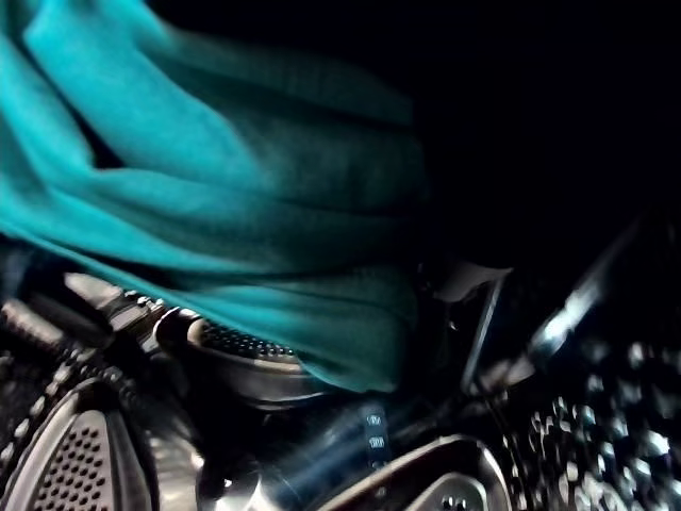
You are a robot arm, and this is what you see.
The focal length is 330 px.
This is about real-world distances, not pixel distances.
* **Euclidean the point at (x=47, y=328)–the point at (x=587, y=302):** 6 inches
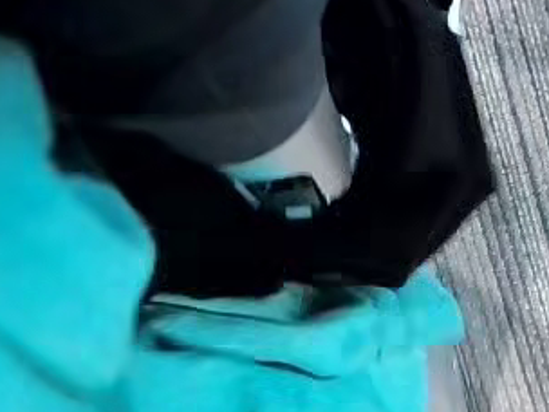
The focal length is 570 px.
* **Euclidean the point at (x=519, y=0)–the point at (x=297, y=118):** 11 inches
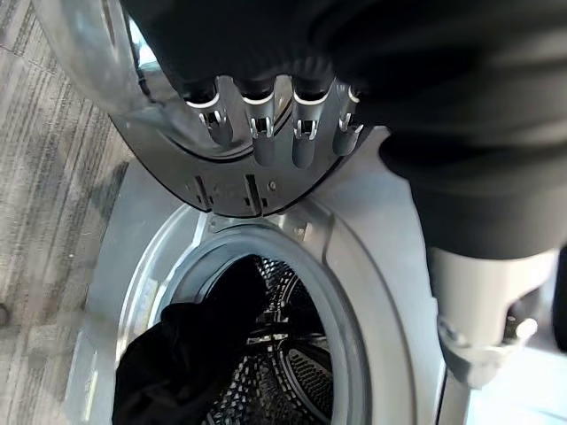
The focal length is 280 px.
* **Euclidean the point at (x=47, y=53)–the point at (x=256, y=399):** 32 inches
